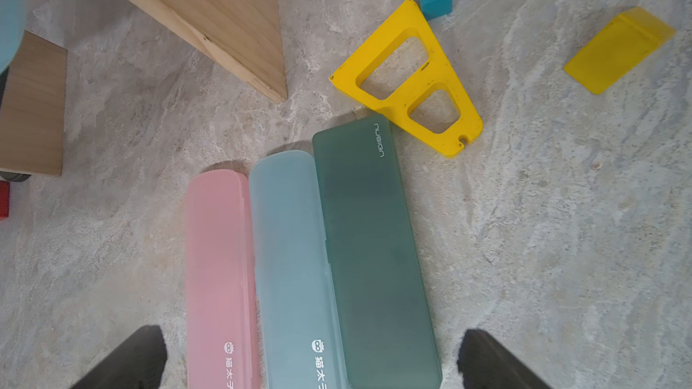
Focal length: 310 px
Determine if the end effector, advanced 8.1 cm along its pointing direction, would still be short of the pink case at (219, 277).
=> yes
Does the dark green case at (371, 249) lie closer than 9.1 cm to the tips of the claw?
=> no
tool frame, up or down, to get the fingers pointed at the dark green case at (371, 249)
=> down
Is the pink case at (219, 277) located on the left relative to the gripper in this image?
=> yes
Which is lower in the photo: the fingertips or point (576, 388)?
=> point (576, 388)
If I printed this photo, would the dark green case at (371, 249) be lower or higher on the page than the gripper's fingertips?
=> higher
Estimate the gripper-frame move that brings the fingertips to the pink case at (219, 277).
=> 9.6 cm left, 15.7 cm down, 17.7 cm forward
